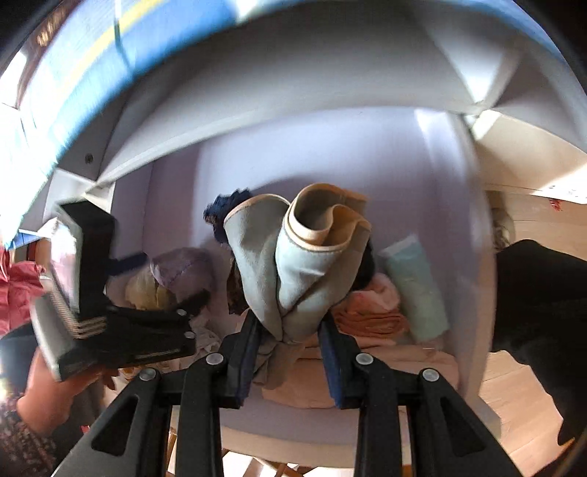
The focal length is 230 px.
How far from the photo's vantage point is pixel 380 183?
0.806 feet

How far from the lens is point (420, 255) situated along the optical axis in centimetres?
20.3

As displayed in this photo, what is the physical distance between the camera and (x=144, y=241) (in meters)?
0.34

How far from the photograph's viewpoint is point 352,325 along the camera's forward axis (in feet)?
0.66

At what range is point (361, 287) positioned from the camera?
0.20 meters

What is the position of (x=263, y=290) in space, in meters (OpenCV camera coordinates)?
(-0.011, 0.015, 0.092)

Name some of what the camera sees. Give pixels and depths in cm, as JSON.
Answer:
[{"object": "white cubby", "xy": [367, 154], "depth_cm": 25.4}, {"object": "mint roll", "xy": [418, 286], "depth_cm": 19.8}, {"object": "lilac cloth", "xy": [183, 270], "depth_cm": 25.6}, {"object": "pale blue cloth", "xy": [294, 272], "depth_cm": 8.3}]

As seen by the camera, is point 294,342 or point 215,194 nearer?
point 294,342

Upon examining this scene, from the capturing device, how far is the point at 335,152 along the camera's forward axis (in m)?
0.27

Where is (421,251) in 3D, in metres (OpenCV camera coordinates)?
(0.132, -0.003, 0.203)

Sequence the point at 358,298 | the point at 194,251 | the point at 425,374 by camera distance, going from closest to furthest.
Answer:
1. the point at 425,374
2. the point at 358,298
3. the point at 194,251

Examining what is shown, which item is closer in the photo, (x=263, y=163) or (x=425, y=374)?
(x=425, y=374)

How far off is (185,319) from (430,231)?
0.27m

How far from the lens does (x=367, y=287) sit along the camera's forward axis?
0.20m

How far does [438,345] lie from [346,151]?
0.846ft

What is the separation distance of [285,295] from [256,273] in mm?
15

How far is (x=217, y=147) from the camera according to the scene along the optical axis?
1.061ft

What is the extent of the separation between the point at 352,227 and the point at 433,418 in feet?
0.23
